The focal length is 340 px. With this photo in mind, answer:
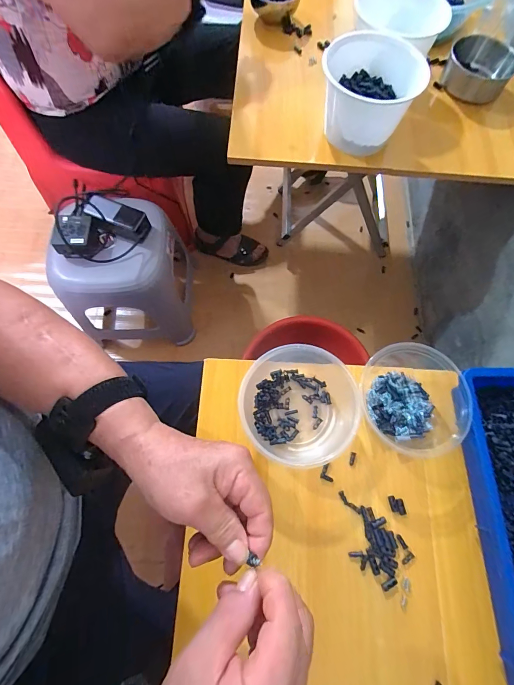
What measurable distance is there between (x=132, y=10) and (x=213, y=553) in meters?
0.836

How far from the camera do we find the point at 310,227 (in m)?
1.147

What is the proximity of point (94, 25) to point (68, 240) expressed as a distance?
1.274 feet

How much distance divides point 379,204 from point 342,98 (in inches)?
20.14

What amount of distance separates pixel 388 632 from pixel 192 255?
1.019 meters

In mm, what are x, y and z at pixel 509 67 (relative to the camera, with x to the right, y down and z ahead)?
(509, -555, 651)

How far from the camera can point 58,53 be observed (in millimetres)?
665

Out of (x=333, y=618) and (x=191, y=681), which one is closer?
(x=191, y=681)

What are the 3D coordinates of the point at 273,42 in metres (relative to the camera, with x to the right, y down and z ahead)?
(0.041, -0.711, 0.791)

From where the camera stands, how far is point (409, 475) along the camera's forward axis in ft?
1.389

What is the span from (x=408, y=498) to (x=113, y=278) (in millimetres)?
715

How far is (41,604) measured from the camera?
0.311m

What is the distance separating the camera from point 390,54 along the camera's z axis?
22.58 inches

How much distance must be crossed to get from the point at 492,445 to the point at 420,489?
10.6 centimetres

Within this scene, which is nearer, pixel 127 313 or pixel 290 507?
pixel 290 507

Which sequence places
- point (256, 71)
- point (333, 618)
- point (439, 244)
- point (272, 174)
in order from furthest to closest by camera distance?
point (272, 174) → point (439, 244) → point (256, 71) → point (333, 618)

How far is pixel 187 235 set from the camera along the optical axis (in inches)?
41.49

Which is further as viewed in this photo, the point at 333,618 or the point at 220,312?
the point at 220,312

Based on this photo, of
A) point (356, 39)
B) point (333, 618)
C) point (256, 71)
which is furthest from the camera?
point (256, 71)

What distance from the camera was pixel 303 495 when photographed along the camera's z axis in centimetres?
42.0

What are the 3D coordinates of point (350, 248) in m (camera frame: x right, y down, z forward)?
(0.329, -0.328, 1.155)

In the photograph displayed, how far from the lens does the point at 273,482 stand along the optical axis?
42.2 cm

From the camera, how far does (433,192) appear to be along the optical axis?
3.515 feet
